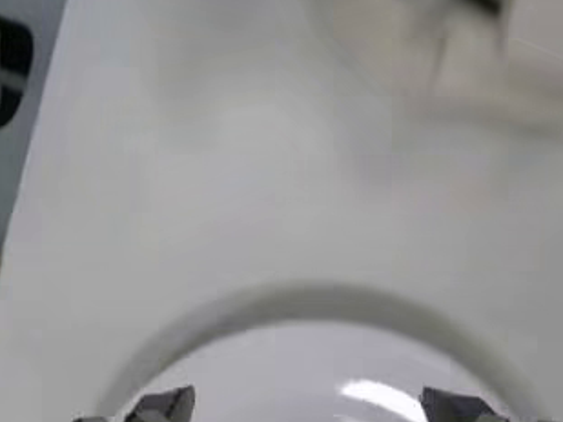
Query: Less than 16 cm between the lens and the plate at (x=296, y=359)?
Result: no
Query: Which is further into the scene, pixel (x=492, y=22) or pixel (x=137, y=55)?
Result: pixel (x=137, y=55)
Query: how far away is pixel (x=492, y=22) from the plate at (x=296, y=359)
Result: 21.9 cm
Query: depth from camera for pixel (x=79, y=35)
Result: 41.6 cm
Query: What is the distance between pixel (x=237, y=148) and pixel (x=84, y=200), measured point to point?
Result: 10.7 cm
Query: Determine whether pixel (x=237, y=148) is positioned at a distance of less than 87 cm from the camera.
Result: yes
